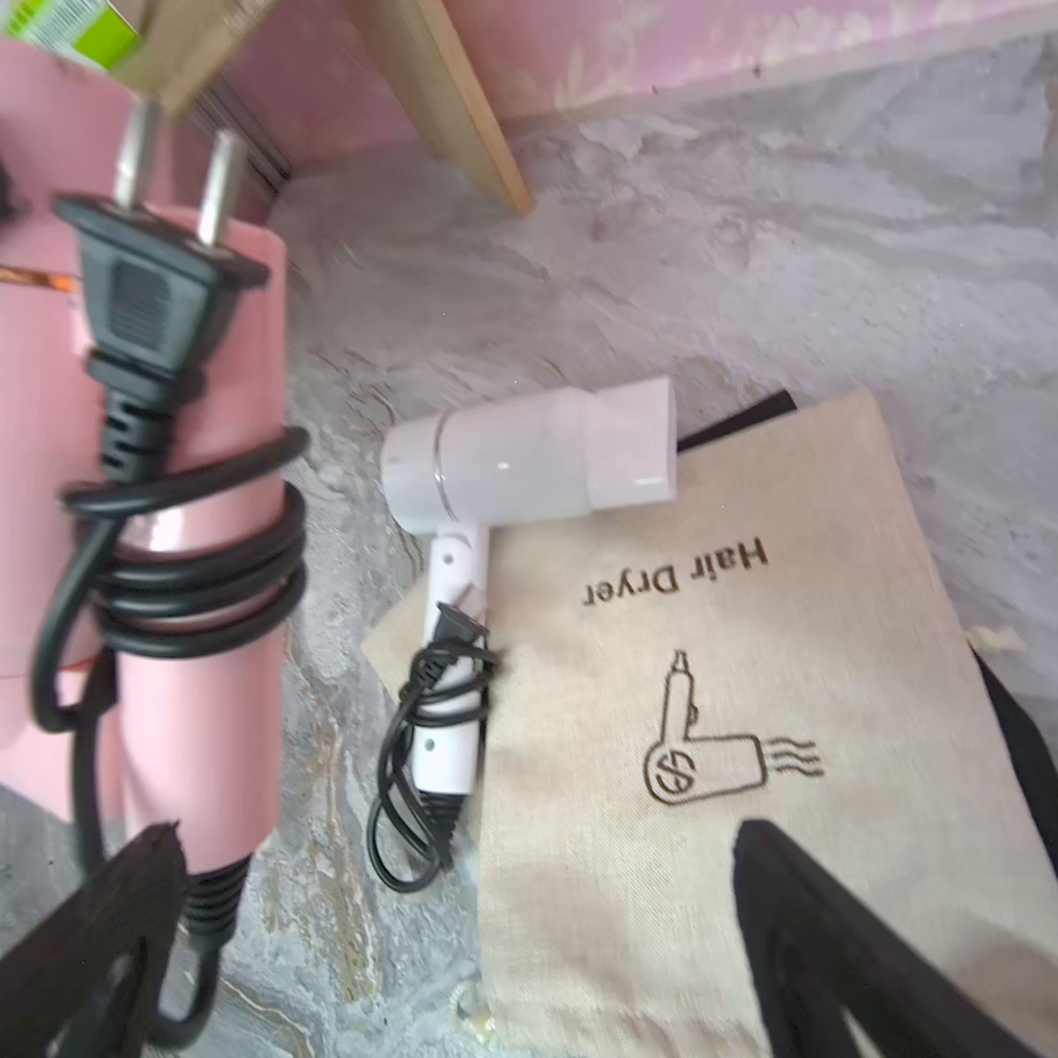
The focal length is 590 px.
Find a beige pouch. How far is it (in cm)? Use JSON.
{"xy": [739, 670], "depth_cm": 26.2}
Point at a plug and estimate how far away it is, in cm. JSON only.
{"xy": [168, 280], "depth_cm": 10.5}
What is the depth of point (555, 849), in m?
0.271
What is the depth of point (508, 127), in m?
0.506
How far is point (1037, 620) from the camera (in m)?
0.233
